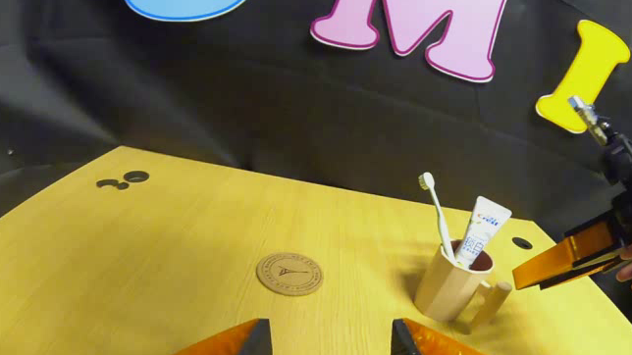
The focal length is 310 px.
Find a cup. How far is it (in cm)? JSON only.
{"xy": [447, 284], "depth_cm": 34.8}
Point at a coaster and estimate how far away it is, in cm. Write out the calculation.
Pixel: (289, 273)
Endpoints: (255, 270), (322, 278)
Size in pixels = √((322 - 255)² + (278 - 270)²) = 67 px
Real size ≈ 9.0 cm
Distance from the camera = focal length × real size / size in pixels = 310 × 9.0 / 67 = 41.6 cm
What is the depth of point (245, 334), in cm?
12.8
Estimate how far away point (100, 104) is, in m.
0.528
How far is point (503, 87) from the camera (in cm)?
54.1
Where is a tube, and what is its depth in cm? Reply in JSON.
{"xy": [481, 229], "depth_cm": 37.6}
